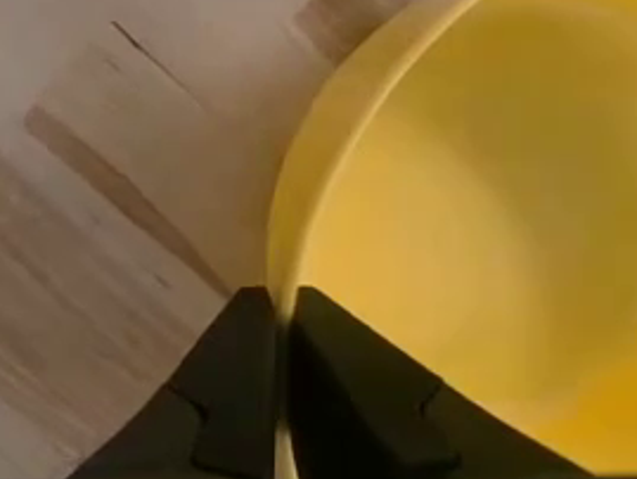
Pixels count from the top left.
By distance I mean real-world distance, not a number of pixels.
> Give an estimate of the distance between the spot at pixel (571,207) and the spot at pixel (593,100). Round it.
2 centimeters
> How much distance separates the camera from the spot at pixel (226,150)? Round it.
14 centimeters
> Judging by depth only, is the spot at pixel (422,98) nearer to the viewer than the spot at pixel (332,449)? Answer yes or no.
No
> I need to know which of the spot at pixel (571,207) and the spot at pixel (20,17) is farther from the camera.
The spot at pixel (571,207)
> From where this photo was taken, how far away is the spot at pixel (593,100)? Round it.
15 centimeters
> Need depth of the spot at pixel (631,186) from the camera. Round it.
16 centimeters
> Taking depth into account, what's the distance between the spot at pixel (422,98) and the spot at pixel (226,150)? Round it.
4 centimeters
